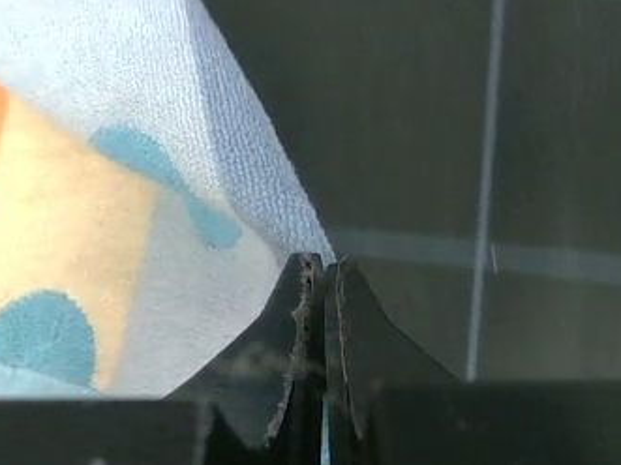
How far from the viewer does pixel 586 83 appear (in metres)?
0.267

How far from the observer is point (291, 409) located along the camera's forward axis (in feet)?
0.264

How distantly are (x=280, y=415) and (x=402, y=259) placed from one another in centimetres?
18.1

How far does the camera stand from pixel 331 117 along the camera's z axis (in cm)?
25.2

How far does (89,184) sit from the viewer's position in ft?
0.747

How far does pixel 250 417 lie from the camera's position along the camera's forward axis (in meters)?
0.076

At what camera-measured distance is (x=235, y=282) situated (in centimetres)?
22.5

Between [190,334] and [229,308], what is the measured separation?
0.015 meters

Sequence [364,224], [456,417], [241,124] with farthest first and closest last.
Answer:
[364,224]
[241,124]
[456,417]

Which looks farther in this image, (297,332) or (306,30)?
(306,30)

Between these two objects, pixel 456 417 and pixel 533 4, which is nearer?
pixel 456 417

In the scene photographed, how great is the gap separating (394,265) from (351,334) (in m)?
0.151

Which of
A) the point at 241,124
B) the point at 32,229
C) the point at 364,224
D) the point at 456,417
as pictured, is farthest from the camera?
the point at 364,224

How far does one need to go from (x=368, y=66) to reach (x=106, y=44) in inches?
3.79

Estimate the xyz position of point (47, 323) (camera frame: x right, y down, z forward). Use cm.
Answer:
(-7.9, 2.7, 22.7)

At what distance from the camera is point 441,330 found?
0.835 feet

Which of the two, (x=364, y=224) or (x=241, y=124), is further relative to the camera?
(x=364, y=224)

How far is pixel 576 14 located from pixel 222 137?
168 mm

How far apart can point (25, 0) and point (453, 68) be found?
0.142 metres

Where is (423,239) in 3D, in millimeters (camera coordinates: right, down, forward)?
(39, 2, 255)

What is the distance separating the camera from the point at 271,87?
9.84 inches

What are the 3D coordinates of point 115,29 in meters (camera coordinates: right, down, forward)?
(-0.051, -0.054, 0.194)

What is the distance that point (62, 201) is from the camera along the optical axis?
8.97 inches
